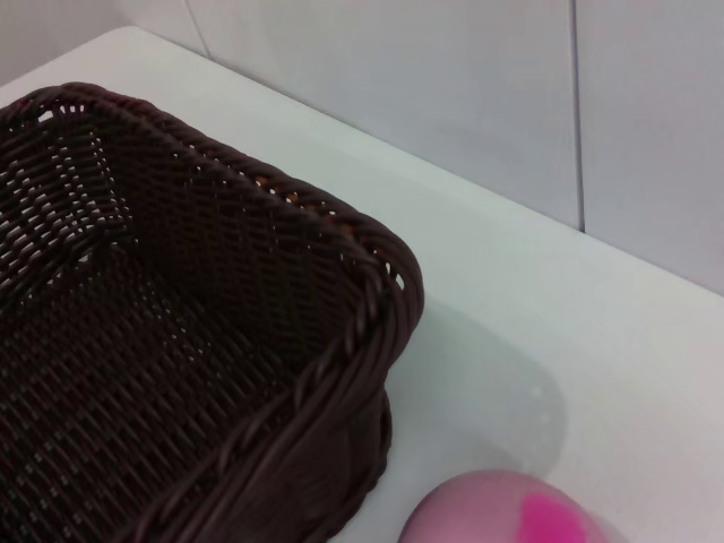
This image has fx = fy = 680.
Prompt: Is the spot at pixel x=609, y=214 or the spot at pixel x=591, y=500 the nearer one?
Response: Comparing how far the spot at pixel x=609, y=214 and the spot at pixel x=591, y=500 are from the camera, the nearer is the spot at pixel x=591, y=500.

Prompt: For my depth test, please say which of the spot at pixel x=552, y=427 and the spot at pixel x=447, y=236 is the farther object.
Response: Depth comparison of the spot at pixel x=552, y=427 and the spot at pixel x=447, y=236: the farther is the spot at pixel x=447, y=236.

Prompt: In terms of depth, which comes first from the camera: the spot at pixel x=643, y=80 or the spot at pixel x=77, y=302?
Response: Looking at the spot at pixel x=643, y=80 and the spot at pixel x=77, y=302, the camera sits closer to the spot at pixel x=643, y=80.

Prompt: depth of the spot at pixel x=479, y=476
Measure in centimetres.
Response: The camera is separated from the spot at pixel x=479, y=476 by 25.4 centimeters.

Prompt: What's the as-the-crow-flies distance from the spot at pixel x=447, y=236 to the spot at pixel x=552, y=427? Measure in centimetres.
Response: Taking depth into account, the spot at pixel x=447, y=236 and the spot at pixel x=552, y=427 are 12.7 centimeters apart.

Prompt: Please determine how far apart the spot at pixel x=479, y=476 and the spot at pixel x=77, y=302 are. Measure in centimetres.
Response: The spot at pixel x=77, y=302 lies at a distance from the spot at pixel x=479, y=476 of about 24.5 centimeters.

